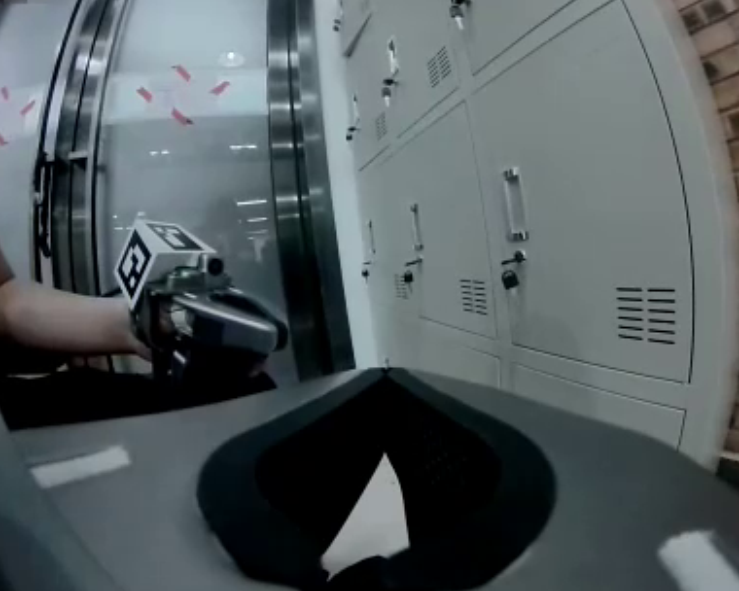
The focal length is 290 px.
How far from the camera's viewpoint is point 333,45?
840mm

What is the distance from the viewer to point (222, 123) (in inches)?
37.51

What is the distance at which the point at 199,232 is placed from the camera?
99.0 centimetres

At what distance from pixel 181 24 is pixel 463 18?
130.4 cm

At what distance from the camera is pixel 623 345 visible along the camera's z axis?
0.894 ft

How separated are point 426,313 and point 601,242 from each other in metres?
0.437

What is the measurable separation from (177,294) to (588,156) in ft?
1.489

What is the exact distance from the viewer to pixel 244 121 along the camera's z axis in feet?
3.188

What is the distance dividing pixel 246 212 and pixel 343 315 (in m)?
0.523

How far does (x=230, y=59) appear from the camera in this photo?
91.6cm

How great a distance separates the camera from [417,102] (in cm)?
53.7

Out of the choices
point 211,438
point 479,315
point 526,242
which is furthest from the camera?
point 479,315

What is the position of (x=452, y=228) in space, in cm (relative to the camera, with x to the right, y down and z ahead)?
(15.6, -12.4, 52.9)

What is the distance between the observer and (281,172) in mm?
1030

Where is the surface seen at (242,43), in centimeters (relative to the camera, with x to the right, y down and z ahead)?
(-57.0, -102.8, 91.5)

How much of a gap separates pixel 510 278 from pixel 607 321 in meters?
0.142

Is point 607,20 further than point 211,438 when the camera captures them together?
Yes

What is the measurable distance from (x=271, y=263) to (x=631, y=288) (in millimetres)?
1048

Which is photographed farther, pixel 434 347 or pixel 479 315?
pixel 434 347

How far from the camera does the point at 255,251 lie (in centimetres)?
105.0

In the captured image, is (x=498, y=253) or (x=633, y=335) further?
(x=498, y=253)

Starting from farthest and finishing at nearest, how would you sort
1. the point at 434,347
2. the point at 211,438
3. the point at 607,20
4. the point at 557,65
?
the point at 434,347 → the point at 557,65 → the point at 607,20 → the point at 211,438

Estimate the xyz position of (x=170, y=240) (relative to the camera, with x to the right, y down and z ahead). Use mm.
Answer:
(-208, -50, 273)
